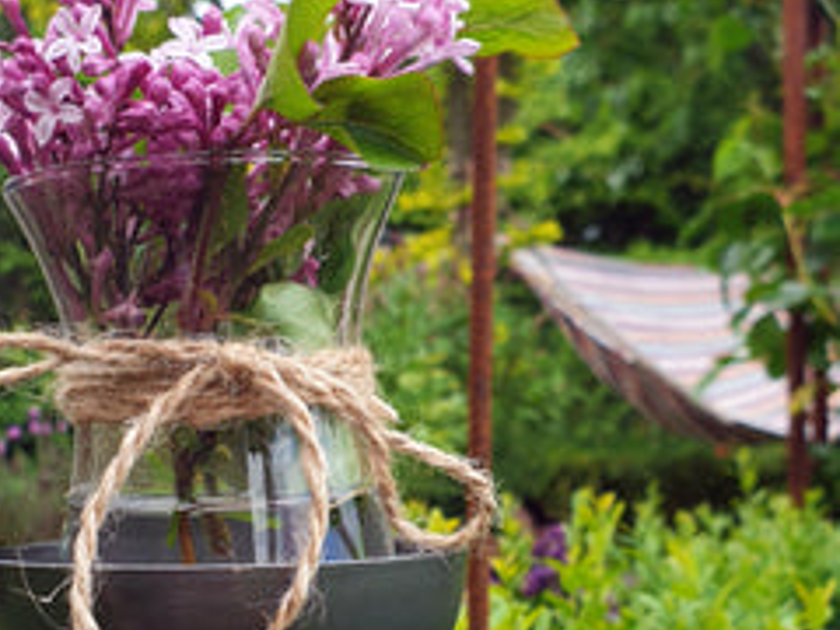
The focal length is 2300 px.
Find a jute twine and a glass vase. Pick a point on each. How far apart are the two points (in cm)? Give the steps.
Jute twine: pixel (211, 404), depth ≈ 55.8 cm
Glass vase: pixel (215, 288), depth ≈ 57.2 cm
Offset in the image plane ≈ 2.9 cm
Depth offset = 57.2 - 55.8 = 1.4 cm
Distance = sqrt(offset in the image plane^2 + depth offset^2) = sqrt(2.9^2 + 1.4^2) = 3.2 cm
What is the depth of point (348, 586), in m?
0.56
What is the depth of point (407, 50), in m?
0.56
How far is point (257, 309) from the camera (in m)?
0.57
